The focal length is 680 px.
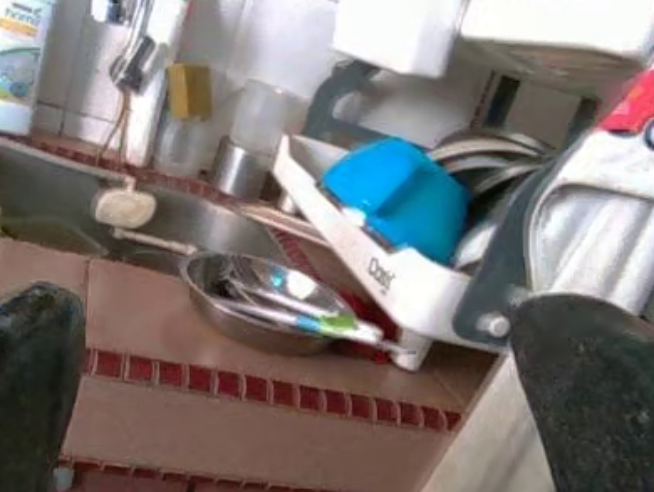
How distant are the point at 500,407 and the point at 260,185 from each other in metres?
0.49

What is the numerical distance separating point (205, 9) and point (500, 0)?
15.39 inches

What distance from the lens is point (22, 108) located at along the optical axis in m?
0.74

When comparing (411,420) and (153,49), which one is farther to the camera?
(153,49)

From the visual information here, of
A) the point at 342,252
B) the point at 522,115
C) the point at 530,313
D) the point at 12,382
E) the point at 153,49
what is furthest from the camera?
the point at 522,115

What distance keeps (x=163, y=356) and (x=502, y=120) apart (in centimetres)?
66.5

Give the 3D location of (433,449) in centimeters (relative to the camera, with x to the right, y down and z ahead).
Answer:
(7.2, 13.9, 46.8)

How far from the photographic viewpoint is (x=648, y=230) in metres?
0.44

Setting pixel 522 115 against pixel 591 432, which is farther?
pixel 522 115

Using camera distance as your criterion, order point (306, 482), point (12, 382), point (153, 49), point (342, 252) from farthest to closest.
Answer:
point (153, 49), point (342, 252), point (306, 482), point (12, 382)

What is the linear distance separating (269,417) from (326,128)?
521mm

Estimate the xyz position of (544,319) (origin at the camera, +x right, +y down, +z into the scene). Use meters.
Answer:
(0.030, 0.010, 0.096)

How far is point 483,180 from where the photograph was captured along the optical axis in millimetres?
630

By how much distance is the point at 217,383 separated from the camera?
1.345ft

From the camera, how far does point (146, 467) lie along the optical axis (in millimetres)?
409

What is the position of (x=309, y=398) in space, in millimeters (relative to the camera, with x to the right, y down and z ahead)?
(-12, 99, 437)

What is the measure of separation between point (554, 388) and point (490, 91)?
0.91m

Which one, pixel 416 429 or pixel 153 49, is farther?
pixel 153 49

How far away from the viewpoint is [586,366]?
84 millimetres

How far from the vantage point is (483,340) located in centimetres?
48.8

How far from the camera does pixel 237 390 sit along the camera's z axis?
0.41m

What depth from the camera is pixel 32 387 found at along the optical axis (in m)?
0.07

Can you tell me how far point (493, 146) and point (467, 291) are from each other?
0.25 metres
